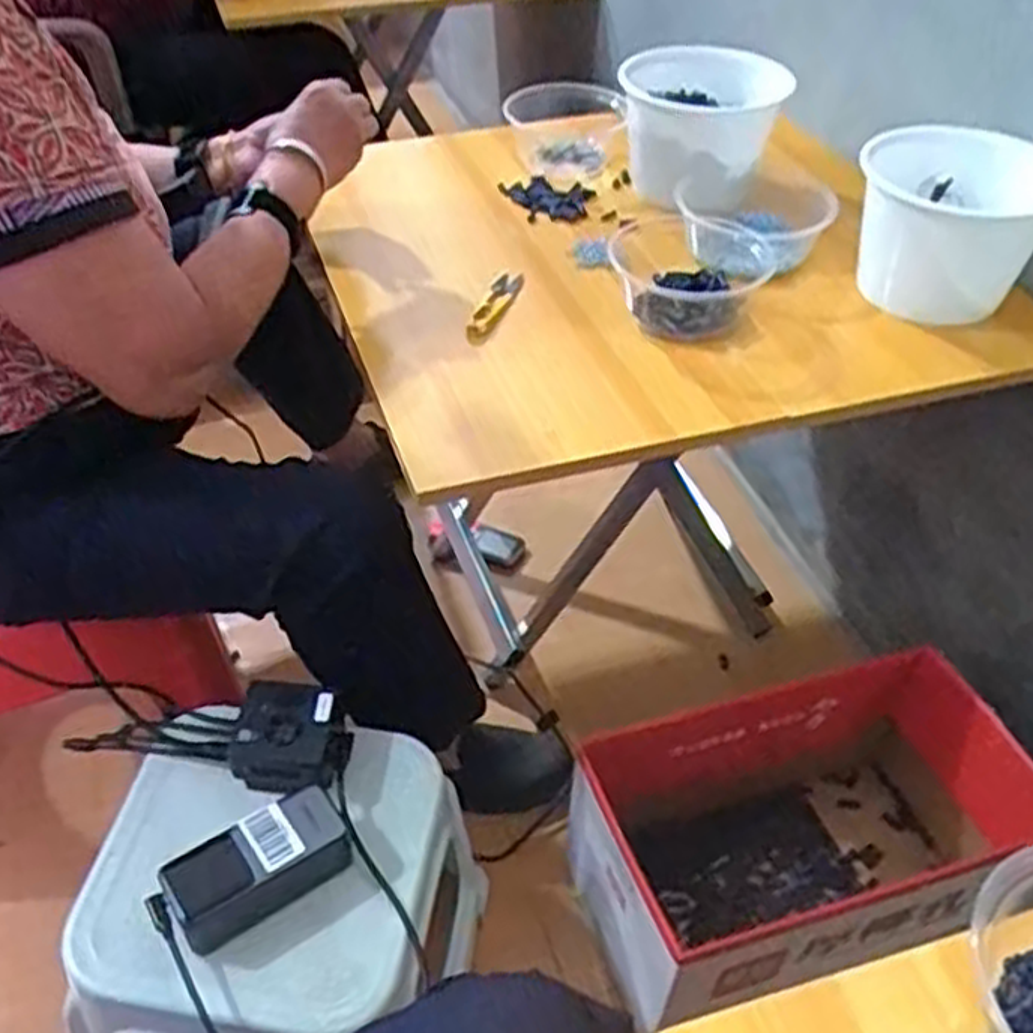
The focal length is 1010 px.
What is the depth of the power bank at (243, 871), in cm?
75.5
